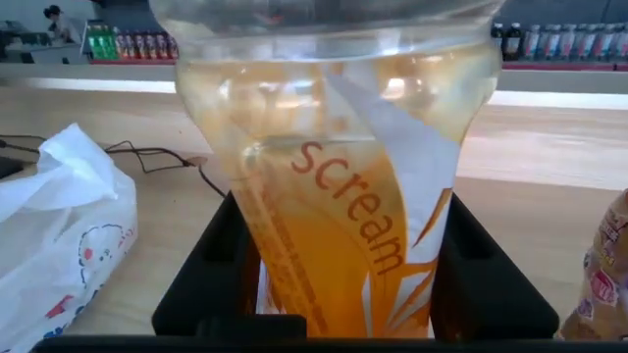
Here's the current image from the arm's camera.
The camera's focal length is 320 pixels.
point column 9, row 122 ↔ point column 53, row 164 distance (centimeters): 63.7
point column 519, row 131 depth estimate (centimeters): 48.2
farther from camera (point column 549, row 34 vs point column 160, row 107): point column 549, row 34
